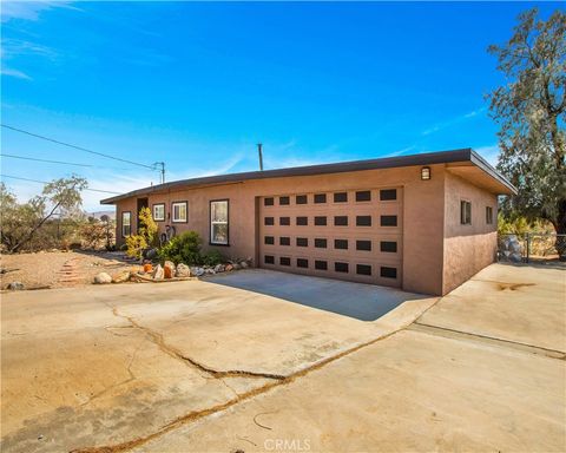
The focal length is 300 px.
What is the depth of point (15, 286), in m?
6.416
